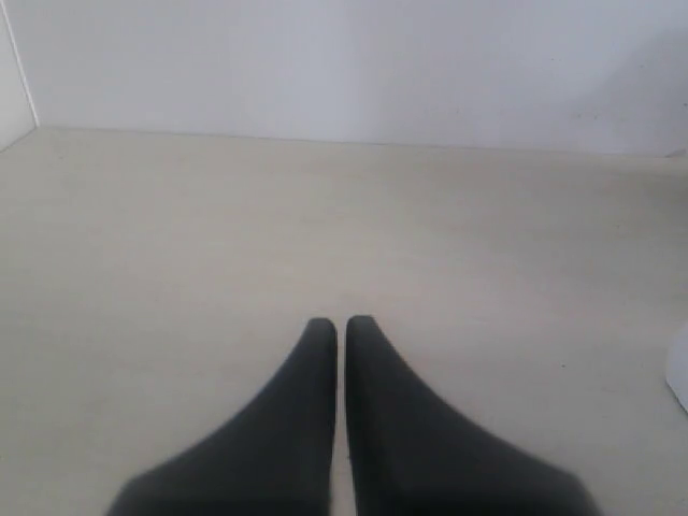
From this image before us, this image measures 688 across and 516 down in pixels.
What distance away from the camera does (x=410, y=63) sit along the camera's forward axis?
0.532 meters

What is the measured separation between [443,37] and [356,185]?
0.558 feet

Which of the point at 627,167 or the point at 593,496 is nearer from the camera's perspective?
the point at 593,496

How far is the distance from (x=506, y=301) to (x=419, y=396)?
29.1 centimetres

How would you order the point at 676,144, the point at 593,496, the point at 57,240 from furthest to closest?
the point at 676,144 → the point at 57,240 → the point at 593,496

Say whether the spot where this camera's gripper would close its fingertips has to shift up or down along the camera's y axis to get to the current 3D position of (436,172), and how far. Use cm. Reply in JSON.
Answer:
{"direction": "up", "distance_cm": 9.3}

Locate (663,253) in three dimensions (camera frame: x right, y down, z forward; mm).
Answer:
(247, 14, 411)

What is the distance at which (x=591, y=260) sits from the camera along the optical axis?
39.9 cm

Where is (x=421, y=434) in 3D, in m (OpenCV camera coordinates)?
(0.010, 0.026, 0.069)

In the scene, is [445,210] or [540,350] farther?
[445,210]

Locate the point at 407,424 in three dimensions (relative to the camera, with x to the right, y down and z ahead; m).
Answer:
(0.009, 0.026, 0.072)

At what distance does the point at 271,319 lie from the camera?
1.090 ft

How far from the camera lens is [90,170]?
1.650 ft

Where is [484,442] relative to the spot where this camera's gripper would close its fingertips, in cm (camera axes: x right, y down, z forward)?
(1.6, -0.6, -5.3)

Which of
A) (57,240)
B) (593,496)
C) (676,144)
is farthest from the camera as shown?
(676,144)

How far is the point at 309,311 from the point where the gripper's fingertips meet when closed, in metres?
0.222

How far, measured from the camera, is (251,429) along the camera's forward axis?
0.071 m

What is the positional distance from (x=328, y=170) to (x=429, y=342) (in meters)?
0.248

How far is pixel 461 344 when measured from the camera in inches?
12.53

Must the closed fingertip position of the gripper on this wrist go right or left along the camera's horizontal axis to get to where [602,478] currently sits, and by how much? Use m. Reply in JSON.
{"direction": "right", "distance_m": 0.119}

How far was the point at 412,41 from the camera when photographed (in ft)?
1.707

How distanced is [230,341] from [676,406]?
24.8cm

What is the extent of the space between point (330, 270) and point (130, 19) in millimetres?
340

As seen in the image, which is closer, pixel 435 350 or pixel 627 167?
pixel 435 350

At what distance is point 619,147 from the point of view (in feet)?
1.877

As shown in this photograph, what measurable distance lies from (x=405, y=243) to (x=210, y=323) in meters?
0.162

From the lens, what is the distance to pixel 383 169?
527mm
